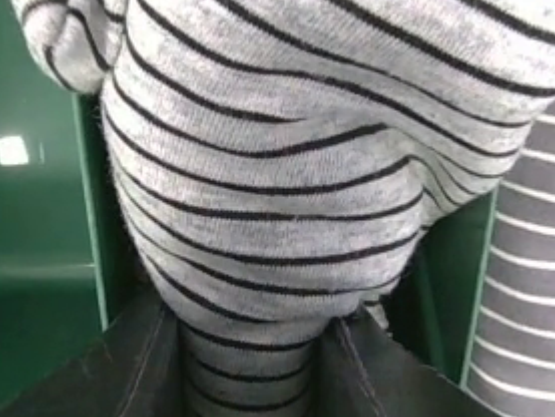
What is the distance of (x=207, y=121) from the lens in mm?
97

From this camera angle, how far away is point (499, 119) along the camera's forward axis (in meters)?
0.097

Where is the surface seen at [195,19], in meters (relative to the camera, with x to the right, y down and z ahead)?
(-0.010, -0.022, 0.092)

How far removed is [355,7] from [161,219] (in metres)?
0.038

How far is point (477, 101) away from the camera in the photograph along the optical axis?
9.6cm

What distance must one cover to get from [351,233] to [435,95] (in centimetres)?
2.2

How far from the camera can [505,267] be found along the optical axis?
17.4 centimetres

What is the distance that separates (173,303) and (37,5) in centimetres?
4.5

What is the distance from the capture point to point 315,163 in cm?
10.2

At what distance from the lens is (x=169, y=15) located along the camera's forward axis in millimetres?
93

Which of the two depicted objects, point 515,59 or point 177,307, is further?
point 177,307

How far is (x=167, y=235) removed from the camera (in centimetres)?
10.6

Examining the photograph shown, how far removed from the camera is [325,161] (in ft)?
0.336

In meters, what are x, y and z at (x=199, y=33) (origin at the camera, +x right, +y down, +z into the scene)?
(-0.009, -0.021, 0.093)

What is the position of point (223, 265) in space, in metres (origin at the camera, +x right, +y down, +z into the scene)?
(-0.007, 0.008, 0.107)

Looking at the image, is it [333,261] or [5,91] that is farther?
[5,91]

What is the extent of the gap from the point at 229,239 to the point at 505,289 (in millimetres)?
92

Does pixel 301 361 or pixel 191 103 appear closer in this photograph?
pixel 191 103

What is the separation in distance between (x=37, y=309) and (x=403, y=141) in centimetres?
14.1

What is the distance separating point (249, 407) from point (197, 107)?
0.049 m

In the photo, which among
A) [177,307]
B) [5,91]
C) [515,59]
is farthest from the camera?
[5,91]

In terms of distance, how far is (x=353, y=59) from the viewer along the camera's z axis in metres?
0.094

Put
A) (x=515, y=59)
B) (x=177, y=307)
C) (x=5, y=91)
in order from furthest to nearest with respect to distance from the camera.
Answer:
1. (x=5, y=91)
2. (x=177, y=307)
3. (x=515, y=59)
